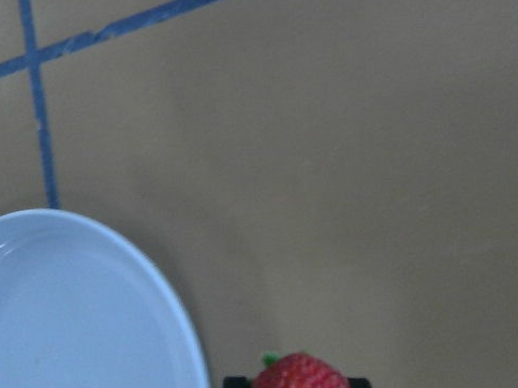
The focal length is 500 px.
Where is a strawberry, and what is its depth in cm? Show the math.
Pixel: (299, 375)
Edge pixels: (258, 375), (341, 375)
Apparent span = 341 - 258 = 83 px
Physical span ≈ 2.3 cm
Distance from the camera = focal length · physical span / apparent span = 500 · 2.3 / 83 = 13.9 cm
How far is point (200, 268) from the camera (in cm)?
27.1
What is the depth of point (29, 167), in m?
0.32
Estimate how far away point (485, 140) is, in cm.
22.6
